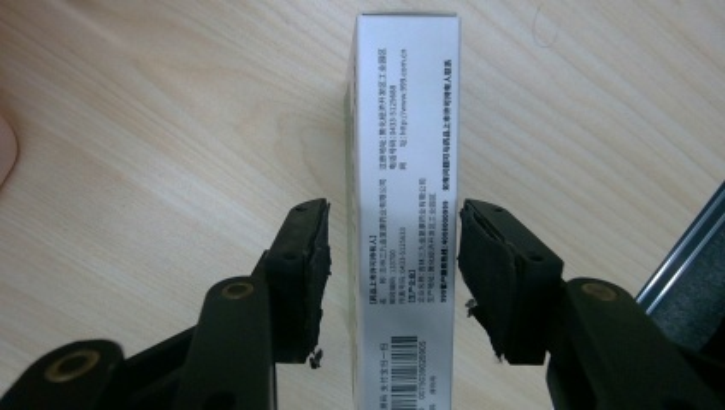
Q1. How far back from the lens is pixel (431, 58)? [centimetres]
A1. 8 cm

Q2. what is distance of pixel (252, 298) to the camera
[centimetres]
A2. 7 cm

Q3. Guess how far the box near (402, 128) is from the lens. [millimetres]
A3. 84 mm

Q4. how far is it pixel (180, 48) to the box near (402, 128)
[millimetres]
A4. 151 mm

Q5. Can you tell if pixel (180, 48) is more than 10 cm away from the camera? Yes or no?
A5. yes

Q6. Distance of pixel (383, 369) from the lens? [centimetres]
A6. 9 cm

